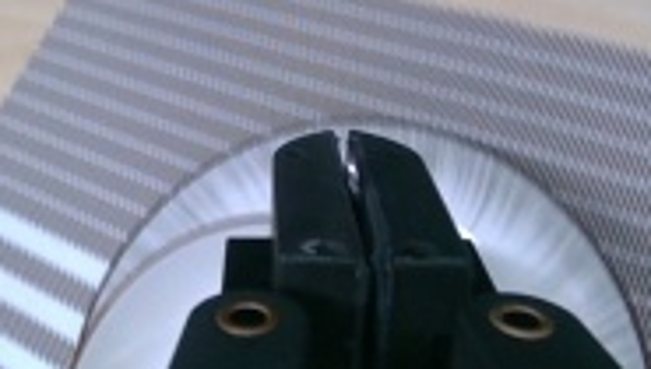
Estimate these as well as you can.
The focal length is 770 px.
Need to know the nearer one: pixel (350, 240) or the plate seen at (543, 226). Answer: Pixel (350, 240).
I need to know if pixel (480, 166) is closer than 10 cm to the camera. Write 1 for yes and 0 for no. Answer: 0
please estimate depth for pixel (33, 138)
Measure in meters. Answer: Roughly 0.345 m.
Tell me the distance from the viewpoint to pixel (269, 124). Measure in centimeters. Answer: Roughly 31.5 cm.
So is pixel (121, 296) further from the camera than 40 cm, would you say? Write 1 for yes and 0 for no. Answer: 0
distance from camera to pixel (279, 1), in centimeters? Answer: Roughly 33.8 cm.
